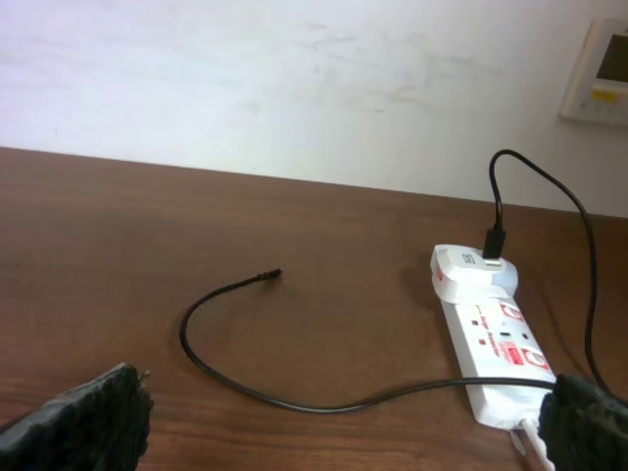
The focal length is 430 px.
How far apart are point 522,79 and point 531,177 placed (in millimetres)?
148

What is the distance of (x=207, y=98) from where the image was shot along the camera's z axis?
57.5cm

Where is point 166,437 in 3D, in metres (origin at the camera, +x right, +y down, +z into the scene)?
(-0.088, 0.123, 0.264)

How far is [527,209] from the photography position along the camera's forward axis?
0.624 m

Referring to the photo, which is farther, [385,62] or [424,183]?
[424,183]

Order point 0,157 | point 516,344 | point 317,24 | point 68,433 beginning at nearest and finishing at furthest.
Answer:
point 68,433
point 516,344
point 317,24
point 0,157

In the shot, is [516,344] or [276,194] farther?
[276,194]

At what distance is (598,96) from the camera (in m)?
0.530

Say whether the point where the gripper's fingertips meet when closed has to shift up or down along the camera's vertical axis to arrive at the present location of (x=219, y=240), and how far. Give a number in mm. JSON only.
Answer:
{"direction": "up", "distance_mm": 30}

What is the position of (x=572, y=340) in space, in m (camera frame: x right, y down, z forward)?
(0.238, 0.097, 0.371)

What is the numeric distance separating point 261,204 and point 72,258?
0.703ft

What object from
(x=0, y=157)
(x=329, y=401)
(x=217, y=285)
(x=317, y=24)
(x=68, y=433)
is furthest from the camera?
(x=0, y=157)

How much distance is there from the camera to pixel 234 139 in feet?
1.971

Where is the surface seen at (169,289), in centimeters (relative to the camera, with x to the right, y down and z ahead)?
(-12.6, 4.8, 38.6)

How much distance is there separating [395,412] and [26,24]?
60.9cm

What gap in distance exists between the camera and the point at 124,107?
0.587 meters

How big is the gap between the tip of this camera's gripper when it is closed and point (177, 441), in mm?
210

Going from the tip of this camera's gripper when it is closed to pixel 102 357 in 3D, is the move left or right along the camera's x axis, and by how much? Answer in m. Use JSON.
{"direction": "left", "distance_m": 0.157}

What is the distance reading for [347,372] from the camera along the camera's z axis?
31.9 centimetres

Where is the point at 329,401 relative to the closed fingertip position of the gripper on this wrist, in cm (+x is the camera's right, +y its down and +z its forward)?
(0.3, 8.1, 20.1)

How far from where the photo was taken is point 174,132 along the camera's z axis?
1.968 ft

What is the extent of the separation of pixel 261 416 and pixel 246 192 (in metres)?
0.344

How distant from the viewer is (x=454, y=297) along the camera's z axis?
0.356m

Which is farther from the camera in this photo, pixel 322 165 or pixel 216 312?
pixel 322 165

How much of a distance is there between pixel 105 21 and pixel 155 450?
0.503 metres

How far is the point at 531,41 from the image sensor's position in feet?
1.689

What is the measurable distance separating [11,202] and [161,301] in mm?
255
